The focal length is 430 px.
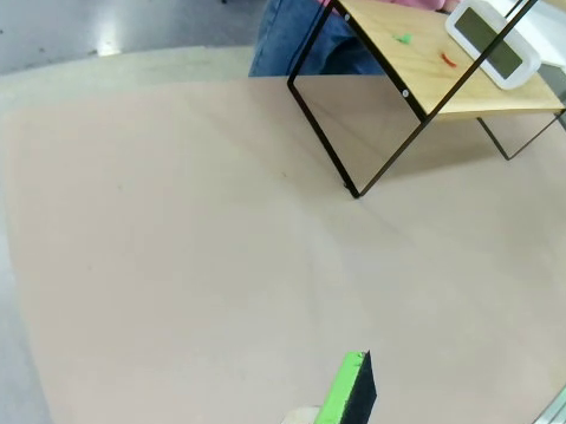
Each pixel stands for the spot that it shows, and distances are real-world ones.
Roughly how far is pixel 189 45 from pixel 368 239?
5.427ft

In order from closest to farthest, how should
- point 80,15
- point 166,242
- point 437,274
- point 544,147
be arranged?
1. point 166,242
2. point 437,274
3. point 544,147
4. point 80,15

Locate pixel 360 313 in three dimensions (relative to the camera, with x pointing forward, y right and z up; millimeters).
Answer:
(510, 96, -125)

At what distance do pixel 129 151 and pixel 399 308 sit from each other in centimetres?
40.1

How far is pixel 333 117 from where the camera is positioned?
672 millimetres

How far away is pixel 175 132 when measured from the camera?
0.538 m

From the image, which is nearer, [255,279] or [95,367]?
[95,367]

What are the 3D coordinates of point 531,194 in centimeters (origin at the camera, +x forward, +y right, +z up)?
(76.3, 49.9, 4.6)

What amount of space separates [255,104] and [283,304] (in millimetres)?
329

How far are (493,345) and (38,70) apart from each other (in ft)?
5.553

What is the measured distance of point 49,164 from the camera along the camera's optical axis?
1.389ft

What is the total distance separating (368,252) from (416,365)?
171mm

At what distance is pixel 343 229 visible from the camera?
586 millimetres

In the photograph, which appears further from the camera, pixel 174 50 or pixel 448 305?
pixel 174 50

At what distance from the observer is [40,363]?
310 mm

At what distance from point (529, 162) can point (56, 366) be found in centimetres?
92.4

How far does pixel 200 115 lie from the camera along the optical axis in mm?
578

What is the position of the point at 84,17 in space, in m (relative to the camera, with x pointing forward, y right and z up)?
(1.724, -0.936, 0.930)

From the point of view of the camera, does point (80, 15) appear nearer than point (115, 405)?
No

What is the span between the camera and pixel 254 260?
0.484 meters

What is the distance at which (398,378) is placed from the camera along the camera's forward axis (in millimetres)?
476

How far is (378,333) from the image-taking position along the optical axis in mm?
504

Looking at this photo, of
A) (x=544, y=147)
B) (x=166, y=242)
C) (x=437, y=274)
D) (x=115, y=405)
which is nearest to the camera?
(x=115, y=405)
